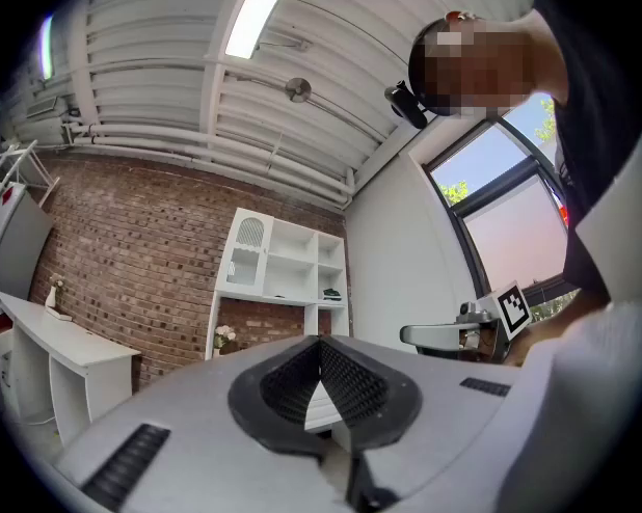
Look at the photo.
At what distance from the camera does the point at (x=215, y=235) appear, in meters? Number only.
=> 1.26
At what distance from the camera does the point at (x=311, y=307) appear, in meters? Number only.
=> 1.24
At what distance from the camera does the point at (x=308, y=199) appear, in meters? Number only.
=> 1.96
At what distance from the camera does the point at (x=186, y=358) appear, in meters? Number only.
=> 0.81
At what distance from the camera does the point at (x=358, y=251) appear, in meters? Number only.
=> 1.84
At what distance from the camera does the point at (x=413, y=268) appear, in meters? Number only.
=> 1.19
